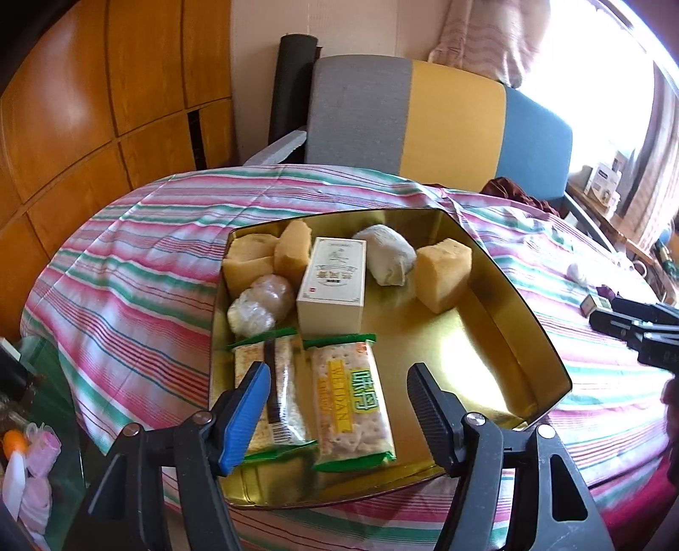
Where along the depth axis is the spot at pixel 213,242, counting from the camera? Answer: The spot at pixel 213,242 sits about 34.4cm away.
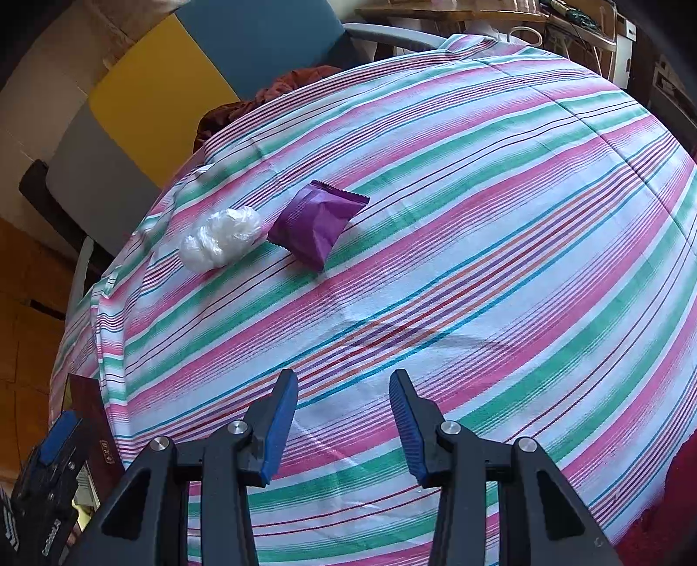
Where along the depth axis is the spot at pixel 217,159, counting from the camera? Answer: The spot at pixel 217,159 sits about 27.4cm away.
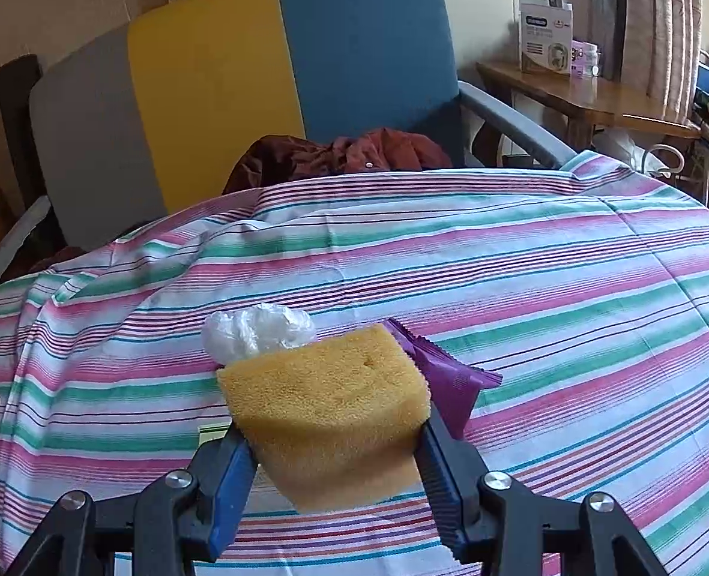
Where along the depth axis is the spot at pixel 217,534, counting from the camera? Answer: The spot at pixel 217,534 sits about 5.9cm away.
